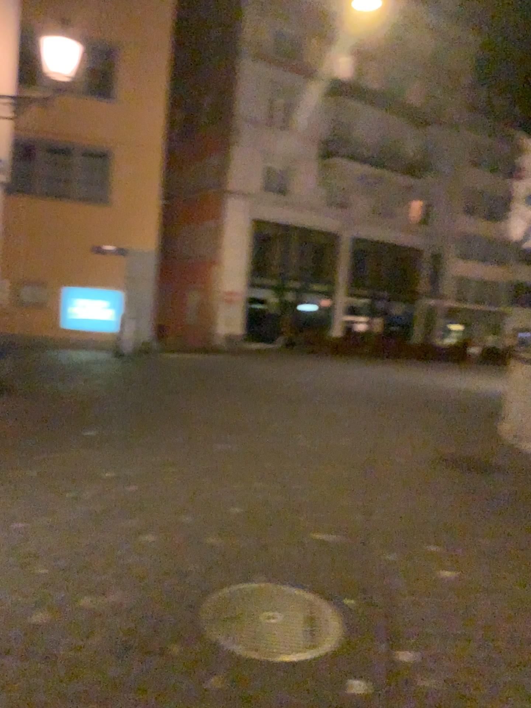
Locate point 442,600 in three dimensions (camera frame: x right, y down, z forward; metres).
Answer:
(0.99, 1.41, 3.32)

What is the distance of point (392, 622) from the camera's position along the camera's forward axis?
3062 mm

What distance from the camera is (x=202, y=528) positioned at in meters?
4.08

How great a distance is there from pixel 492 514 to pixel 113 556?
295 cm

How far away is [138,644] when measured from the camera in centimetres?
270

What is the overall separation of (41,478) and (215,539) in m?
1.69

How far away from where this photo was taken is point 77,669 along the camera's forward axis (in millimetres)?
2494

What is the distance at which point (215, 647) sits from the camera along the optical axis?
2.74m

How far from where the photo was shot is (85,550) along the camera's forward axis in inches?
141

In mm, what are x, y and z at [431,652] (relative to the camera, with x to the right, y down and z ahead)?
(785, 1440, 2814)

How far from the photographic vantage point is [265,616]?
3.03 metres

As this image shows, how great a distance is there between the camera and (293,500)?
474cm

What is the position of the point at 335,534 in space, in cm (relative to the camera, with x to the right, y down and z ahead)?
(49, 131, 418)

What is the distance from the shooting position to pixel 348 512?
4598 mm
